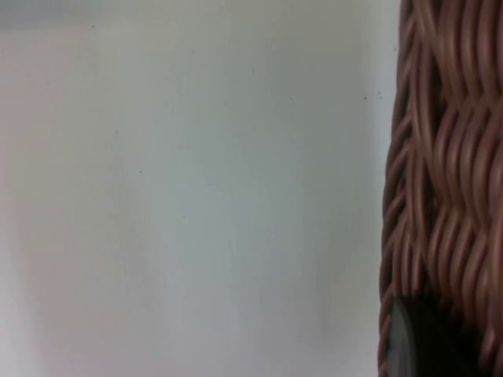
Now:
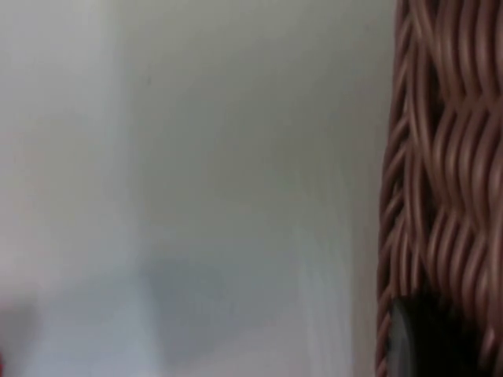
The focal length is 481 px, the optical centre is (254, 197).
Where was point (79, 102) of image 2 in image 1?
out of view
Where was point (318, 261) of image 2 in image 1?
out of view
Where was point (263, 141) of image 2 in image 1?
out of view
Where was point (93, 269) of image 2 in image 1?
out of view
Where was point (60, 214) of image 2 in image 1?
out of view
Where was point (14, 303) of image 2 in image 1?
out of view
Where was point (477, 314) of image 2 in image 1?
on the gripper
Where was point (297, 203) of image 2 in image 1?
out of view
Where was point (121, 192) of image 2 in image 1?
out of view
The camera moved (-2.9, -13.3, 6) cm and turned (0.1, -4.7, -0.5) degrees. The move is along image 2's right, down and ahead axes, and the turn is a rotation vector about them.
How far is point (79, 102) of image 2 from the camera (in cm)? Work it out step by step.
In image 1: out of view, so can't triangulate
Depth by eye ≈ 14.4 cm
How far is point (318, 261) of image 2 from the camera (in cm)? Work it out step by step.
In image 1: out of view, so can't triangulate
Depth by eye ≈ 17.9 cm
